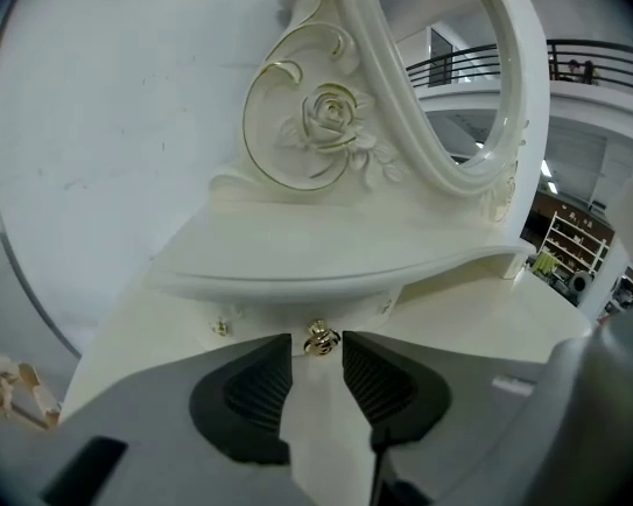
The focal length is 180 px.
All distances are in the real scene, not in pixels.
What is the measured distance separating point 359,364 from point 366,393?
1.7cm

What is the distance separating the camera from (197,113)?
151 millimetres

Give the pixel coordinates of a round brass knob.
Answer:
[319, 336]

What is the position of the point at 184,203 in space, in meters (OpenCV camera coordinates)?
(-0.170, -0.065, 0.190)

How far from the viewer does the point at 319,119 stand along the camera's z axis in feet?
0.475

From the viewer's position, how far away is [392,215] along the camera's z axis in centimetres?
24.1

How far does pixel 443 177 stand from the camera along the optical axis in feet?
0.750

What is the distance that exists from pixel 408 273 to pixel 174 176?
27.1cm

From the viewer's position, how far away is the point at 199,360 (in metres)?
0.066

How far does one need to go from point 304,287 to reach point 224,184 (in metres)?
0.151

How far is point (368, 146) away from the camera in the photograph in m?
0.187

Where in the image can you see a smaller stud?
(220, 329)

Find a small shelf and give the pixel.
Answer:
(317, 251)

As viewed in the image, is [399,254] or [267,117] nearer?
[399,254]

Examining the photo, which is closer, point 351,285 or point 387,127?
point 351,285

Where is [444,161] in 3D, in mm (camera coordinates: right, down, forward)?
(191, -135, 212)

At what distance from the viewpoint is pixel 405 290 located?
0.776ft

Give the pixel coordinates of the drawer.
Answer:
(273, 314)

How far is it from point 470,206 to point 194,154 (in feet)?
1.631

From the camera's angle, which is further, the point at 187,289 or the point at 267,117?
the point at 267,117

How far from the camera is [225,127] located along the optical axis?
16.5 centimetres
